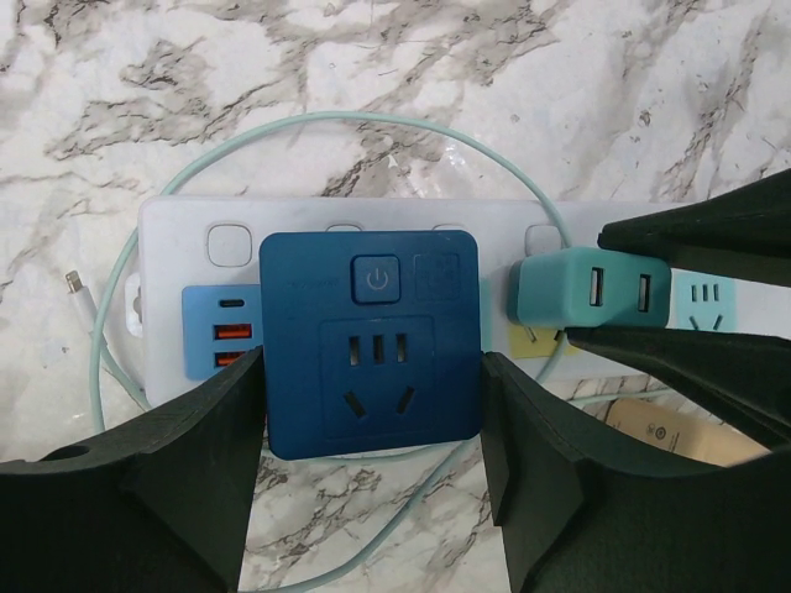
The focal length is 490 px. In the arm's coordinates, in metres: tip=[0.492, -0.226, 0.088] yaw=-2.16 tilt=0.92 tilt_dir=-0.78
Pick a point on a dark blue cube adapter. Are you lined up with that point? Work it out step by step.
Dark blue cube adapter: pixel (372, 314)
Spot straight below the gripper: (377, 363)
Gap right in the image: about -0.006 m
Gap up in the image: about 0.016 m
Image right, in the arm's axes = (cos(yaw), sin(yaw)) = (cos(-2.16), sin(-2.16)) = (-0.556, -0.831)
Image up, in the arm's axes = (-sin(yaw), cos(yaw)) = (0.831, -0.556)
Move = gap right * image right + gap up * image up = -0.006 * (-0.556, -0.831) + 0.016 * (0.831, -0.556) = (0.017, -0.004) m
New position = tip + move = (0.492, -0.226) + (0.017, -0.004) = (0.509, -0.230) m
Distance to move = sqrt(0.017^2 + (-0.004)^2) = 0.017 m
Lined up (within 0.02 m)? 0.017 < 0.02, so yes
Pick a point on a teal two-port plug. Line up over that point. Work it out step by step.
Teal two-port plug: pixel (577, 287)
Spot straight below the gripper: (377, 363)
Gap right in the image: about 0.062 m
Gap up in the image: about 0.024 m
Image right, in the arm's axes = (cos(yaw), sin(yaw)) = (cos(-2.16), sin(-2.16)) = (-0.556, -0.831)
Image up, in the arm's axes = (-sin(yaw), cos(yaw)) = (0.831, -0.556)
Move = gap right * image right + gap up * image up = 0.062 * (-0.556, -0.831) + 0.024 * (0.831, -0.556) = (-0.015, -0.065) m
New position = tip + move = (0.492, -0.226) + (-0.015, -0.065) = (0.477, -0.291) m
Distance to move = sqrt((-0.015)^2 + (-0.065)^2) = 0.067 m
Lined up to begin with (within 0.02 m)? 0.067 >= 0.02, so no
